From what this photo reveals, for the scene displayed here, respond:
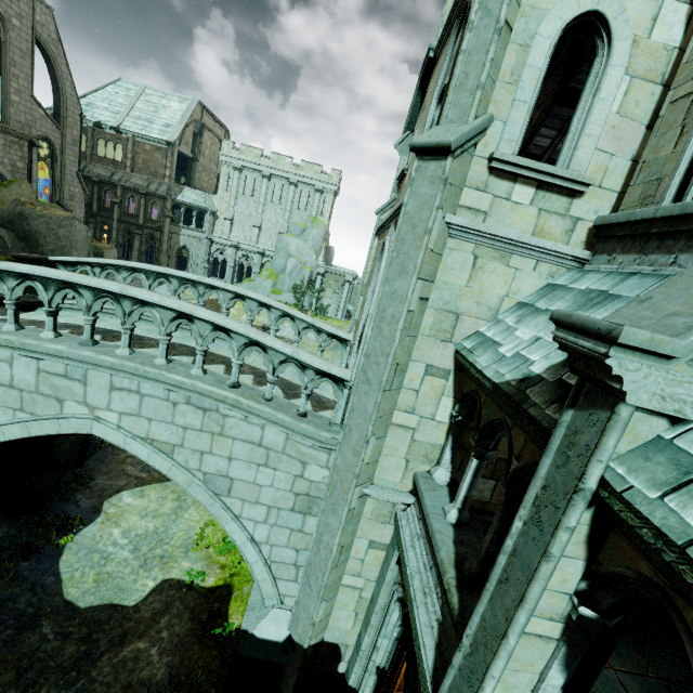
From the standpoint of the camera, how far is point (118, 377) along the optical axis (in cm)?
618

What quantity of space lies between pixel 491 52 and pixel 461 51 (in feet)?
1.51

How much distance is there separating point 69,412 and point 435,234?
7.10 meters

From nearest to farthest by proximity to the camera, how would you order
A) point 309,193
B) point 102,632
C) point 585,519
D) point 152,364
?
point 585,519 < point 152,364 < point 102,632 < point 309,193

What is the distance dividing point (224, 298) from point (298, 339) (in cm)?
220

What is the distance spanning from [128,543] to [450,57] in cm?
1525

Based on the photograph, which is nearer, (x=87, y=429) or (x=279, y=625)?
(x=87, y=429)

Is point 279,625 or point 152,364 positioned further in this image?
point 279,625

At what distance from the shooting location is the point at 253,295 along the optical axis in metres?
8.93

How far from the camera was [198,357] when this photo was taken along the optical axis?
246 inches

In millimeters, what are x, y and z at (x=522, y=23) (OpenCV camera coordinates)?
(2319, -4260, 4566)

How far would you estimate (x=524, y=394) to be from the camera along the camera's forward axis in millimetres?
3510

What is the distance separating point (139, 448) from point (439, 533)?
5.50m

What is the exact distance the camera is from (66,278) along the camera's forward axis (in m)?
5.82

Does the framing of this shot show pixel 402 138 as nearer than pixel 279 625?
No

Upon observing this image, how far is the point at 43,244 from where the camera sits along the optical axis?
12.9 metres

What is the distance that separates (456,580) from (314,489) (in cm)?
326

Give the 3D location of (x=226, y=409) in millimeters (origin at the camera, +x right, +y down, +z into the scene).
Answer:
(-2178, 1153, 6309)

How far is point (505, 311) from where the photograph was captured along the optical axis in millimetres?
5496

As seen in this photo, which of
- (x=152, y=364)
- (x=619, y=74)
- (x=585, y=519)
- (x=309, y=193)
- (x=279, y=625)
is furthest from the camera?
(x=309, y=193)

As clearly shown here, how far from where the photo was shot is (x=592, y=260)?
5105 mm

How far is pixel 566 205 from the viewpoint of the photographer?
512 centimetres

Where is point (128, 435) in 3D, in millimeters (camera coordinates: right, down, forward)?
(-4022, 1647, 6387)
